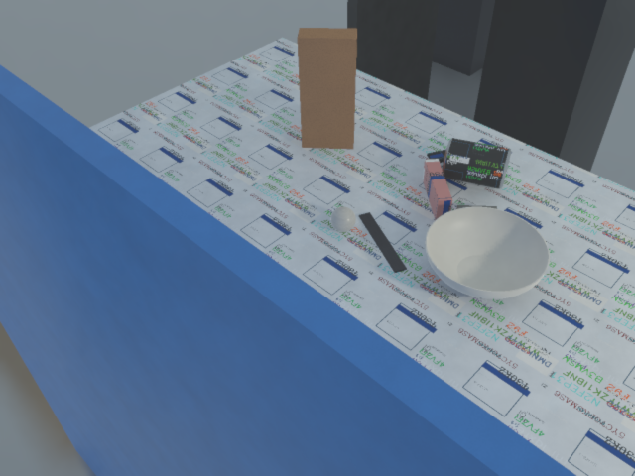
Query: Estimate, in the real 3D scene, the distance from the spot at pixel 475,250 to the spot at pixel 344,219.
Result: 21.9 centimetres
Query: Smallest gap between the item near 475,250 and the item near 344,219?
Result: 12.9 centimetres
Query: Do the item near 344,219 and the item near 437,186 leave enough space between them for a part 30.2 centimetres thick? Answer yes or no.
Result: No
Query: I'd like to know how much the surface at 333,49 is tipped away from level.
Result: 90 degrees
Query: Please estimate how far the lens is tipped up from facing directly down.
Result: 46 degrees
